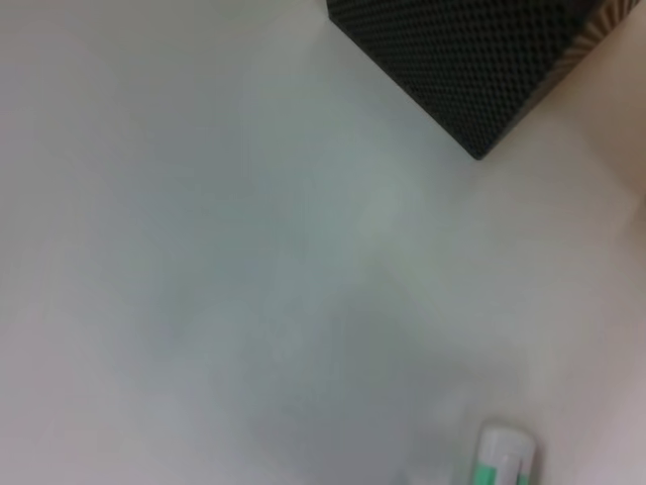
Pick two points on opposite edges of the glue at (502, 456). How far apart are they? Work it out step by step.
Actual size ~ 1.8 cm
Endpoints: (477, 452), (534, 463)
Apparent size = sqrt((534 - 477)**2 + (463 - 452)**2) = 58 px
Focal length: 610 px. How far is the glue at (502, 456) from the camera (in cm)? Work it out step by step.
Depth = focal length * actual size / apparent size = 610 * 1.8 / 58 = 18.9 cm
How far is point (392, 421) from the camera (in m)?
0.196
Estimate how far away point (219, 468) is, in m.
0.198
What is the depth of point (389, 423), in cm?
19.6
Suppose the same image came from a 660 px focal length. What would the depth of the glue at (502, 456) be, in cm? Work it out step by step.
Depth = focal length * actual size / apparent size = 660 * 1.8 / 58 = 20.5 cm
